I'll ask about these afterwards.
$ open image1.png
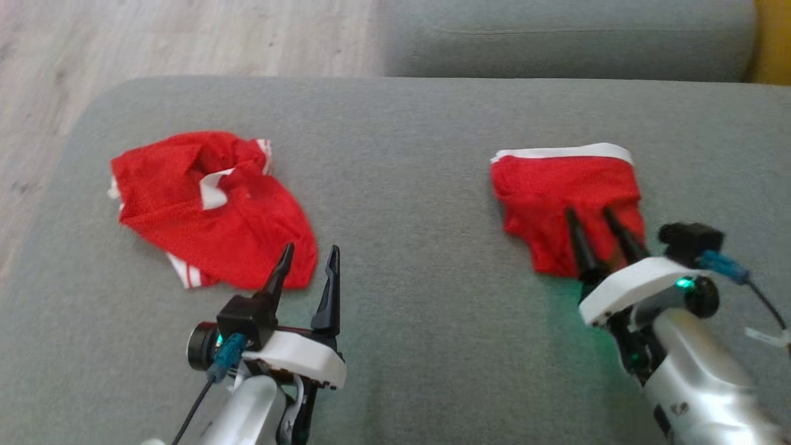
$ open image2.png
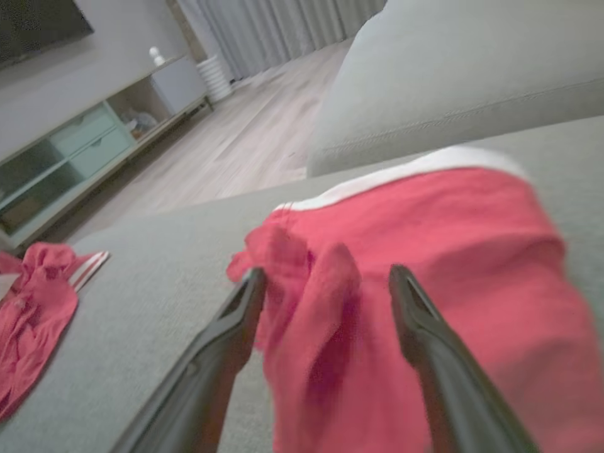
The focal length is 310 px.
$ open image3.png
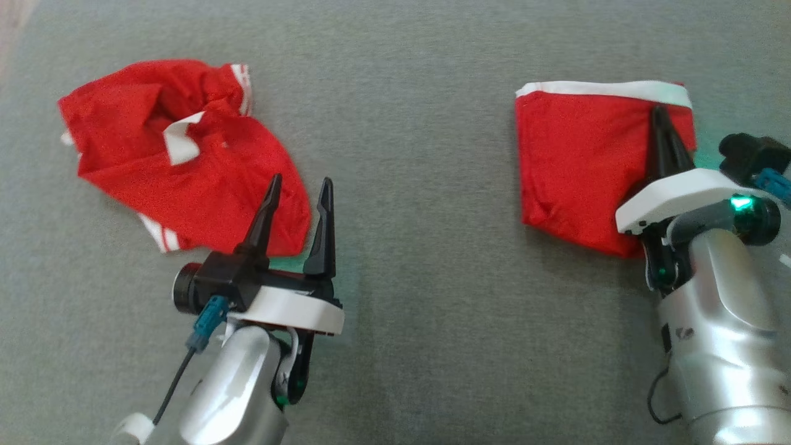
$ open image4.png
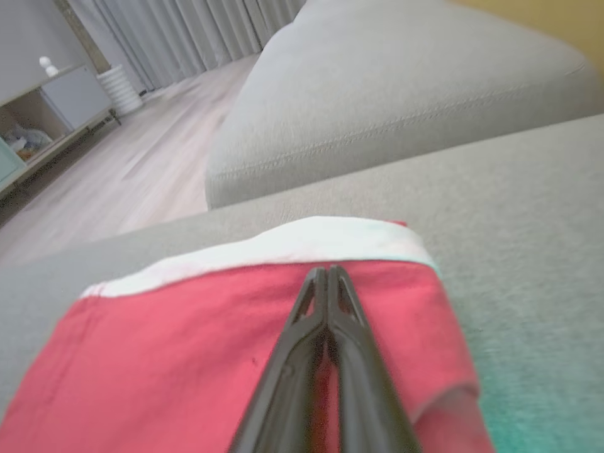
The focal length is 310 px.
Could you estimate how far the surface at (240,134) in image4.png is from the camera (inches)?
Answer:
Around 18.5 inches
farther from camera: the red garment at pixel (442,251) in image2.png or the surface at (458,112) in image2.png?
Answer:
The surface at (458,112) in image2.png
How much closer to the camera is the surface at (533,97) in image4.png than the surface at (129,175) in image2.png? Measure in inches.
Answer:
81.1 inches
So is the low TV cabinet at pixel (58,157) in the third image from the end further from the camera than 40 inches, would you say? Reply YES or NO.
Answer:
YES
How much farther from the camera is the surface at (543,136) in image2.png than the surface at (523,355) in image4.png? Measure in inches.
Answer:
5.7 inches
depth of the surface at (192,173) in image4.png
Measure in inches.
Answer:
Around 54.7 inches
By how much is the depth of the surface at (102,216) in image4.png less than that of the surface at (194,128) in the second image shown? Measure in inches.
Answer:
53.5 inches
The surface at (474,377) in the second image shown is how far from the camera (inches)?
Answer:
Around 2.4 inches
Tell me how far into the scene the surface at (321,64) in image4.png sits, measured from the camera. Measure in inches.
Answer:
Around 21.6 inches
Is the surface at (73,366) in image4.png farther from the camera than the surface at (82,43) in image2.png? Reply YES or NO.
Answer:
NO
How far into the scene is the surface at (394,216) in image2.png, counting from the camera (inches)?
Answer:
Around 5.9 inches
